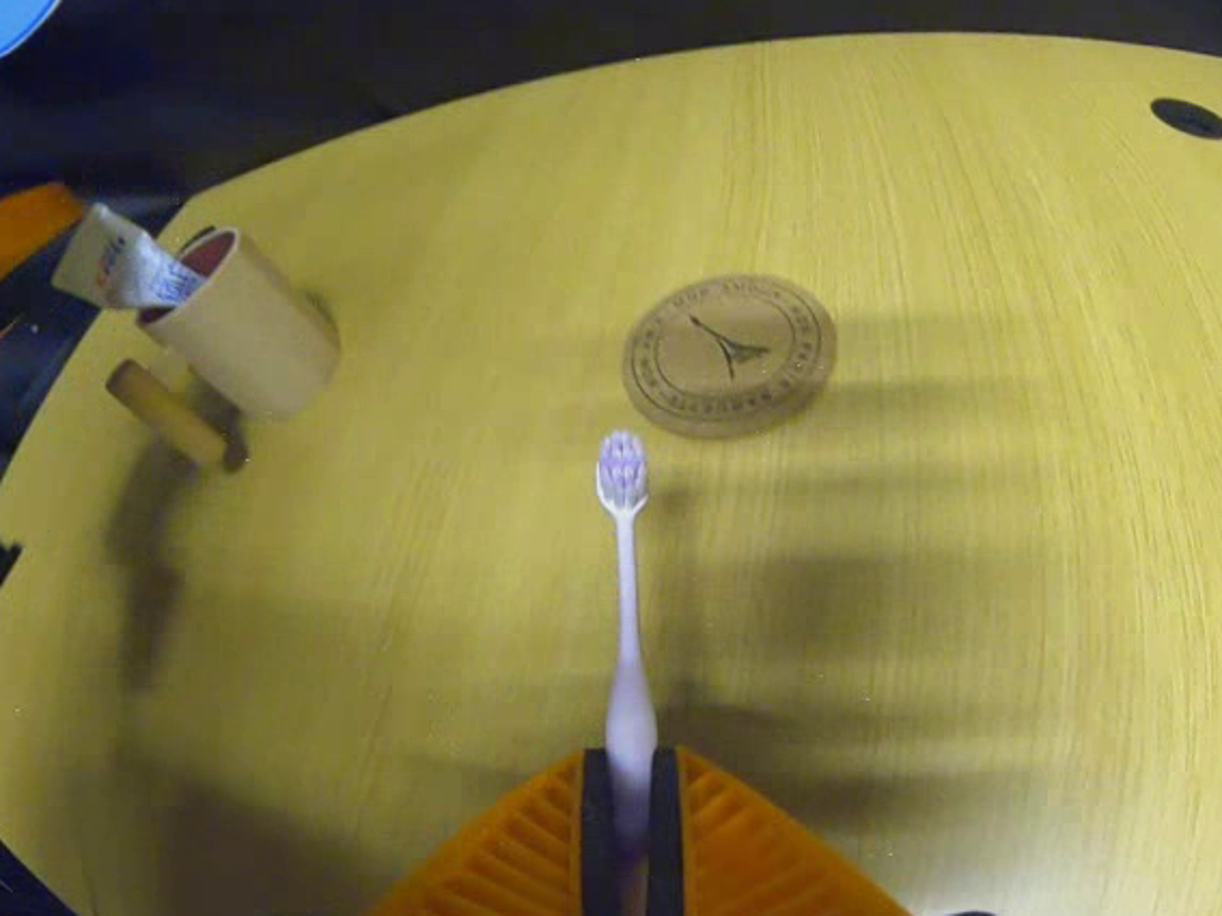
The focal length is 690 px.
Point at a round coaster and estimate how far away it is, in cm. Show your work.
Location: (729, 361)
Endpoints: (623, 356), (832, 356)
Size in pixels = 832 - 623 = 209 px
Physical size: about 9.2 cm
Distance = focal length * physical size / size in pixels = 690 * 9.2 / 209 = 30.4 cm
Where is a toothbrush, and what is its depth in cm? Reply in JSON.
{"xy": [623, 458], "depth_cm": 19.7}
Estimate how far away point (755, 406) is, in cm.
27.2
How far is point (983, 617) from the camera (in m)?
0.20
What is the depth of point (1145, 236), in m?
0.24
